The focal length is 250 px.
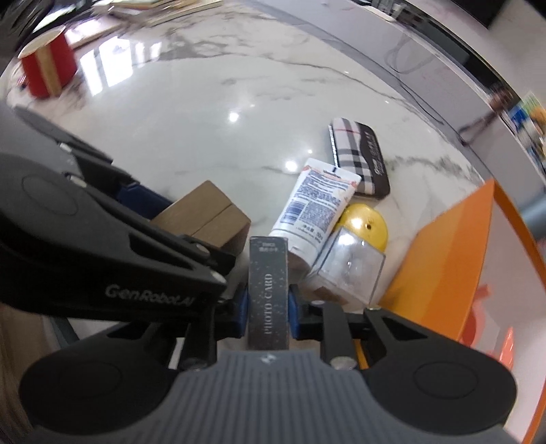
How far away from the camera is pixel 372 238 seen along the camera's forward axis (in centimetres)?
21.9

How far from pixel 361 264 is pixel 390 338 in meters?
0.119

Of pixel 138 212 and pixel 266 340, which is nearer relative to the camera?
pixel 266 340

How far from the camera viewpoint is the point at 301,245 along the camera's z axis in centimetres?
19.2

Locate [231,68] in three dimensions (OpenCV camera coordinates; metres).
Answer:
(-0.054, -0.232, 0.312)

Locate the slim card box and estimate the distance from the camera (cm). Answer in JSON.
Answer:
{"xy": [269, 290], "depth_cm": 13.3}

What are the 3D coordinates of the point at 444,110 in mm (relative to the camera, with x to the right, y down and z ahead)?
(1051, -715, 1143)

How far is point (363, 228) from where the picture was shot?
221mm

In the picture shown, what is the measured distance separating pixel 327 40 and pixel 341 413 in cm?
177.4

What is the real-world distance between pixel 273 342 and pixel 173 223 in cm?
9.1

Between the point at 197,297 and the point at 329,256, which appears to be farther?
the point at 329,256

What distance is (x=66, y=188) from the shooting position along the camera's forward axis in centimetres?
6.2

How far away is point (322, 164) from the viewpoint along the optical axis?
24.9cm

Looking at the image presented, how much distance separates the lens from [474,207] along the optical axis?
6.41 inches

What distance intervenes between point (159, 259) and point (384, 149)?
316mm

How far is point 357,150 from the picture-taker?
25.7 cm

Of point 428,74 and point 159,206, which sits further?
point 428,74

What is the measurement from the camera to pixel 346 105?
0.325 m
